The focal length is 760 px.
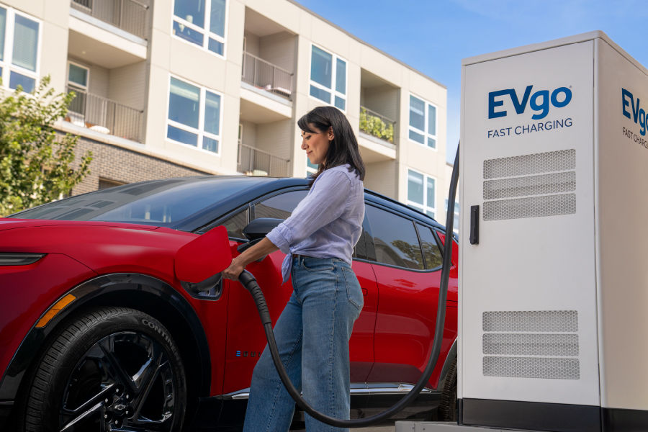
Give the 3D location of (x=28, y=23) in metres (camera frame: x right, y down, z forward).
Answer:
(-7.01, -4.56, 18.03)

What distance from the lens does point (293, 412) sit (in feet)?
12.1

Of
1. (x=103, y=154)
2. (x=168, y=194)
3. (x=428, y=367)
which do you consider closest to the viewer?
(x=428, y=367)

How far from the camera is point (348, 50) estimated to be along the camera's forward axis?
28.6 m

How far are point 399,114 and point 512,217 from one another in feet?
94.2

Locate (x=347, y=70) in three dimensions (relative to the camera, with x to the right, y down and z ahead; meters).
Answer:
(0.88, -5.46, 28.48)

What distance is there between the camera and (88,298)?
3234 millimetres

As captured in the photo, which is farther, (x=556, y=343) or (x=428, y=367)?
(x=428, y=367)

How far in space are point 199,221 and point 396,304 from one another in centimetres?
141

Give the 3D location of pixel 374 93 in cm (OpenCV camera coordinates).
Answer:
(213, -519, 3238)

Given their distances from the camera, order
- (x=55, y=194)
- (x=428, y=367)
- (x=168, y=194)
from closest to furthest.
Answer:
1. (x=428, y=367)
2. (x=168, y=194)
3. (x=55, y=194)

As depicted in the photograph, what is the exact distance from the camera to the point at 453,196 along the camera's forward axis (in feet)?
11.1

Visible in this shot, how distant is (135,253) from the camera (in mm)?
3439

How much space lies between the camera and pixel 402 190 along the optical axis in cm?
3098

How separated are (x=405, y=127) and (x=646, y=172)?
94.1ft

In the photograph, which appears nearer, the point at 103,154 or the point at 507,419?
the point at 507,419

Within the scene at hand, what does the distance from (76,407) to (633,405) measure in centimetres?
224

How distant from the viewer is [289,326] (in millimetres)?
3643

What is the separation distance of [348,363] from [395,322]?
116 centimetres

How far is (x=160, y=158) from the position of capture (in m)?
20.5

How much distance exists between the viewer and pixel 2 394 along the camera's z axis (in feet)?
9.75

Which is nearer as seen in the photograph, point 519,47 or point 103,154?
point 519,47

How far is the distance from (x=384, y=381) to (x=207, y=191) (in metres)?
1.54
